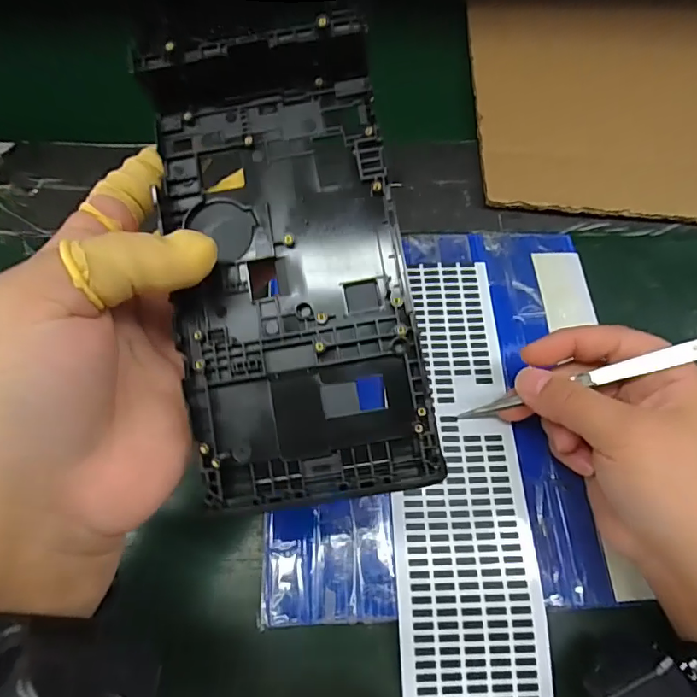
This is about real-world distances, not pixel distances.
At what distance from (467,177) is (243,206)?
0.735 ft

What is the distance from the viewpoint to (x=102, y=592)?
0.153 m

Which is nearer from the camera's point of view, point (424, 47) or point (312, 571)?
point (312, 571)

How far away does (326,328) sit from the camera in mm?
157

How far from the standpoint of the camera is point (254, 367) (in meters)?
0.157

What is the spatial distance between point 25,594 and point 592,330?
9.13 inches

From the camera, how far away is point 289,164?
0.549 ft

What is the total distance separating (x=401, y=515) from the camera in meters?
0.237

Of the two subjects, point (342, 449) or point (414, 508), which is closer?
point (342, 449)

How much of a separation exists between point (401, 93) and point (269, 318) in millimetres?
304

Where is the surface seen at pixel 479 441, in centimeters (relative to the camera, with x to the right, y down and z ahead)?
(6.7, 4.7, 25.3)

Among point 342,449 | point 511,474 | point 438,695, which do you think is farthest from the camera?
point 511,474

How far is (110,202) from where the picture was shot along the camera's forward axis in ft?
0.558

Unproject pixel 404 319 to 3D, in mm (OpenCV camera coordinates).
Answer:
(18, -9, 156)

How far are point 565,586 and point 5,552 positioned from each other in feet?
0.735

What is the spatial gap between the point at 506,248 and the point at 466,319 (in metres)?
0.062

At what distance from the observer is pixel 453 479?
24.5 centimetres

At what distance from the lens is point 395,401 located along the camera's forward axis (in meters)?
0.155

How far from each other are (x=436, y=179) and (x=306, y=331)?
229 millimetres

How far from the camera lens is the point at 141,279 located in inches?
5.29

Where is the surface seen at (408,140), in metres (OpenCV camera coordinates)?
(0.044, -0.153, 0.361)

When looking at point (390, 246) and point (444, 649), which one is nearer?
point (390, 246)

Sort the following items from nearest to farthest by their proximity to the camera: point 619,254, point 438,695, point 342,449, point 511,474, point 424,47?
point 342,449 → point 438,695 → point 511,474 → point 619,254 → point 424,47
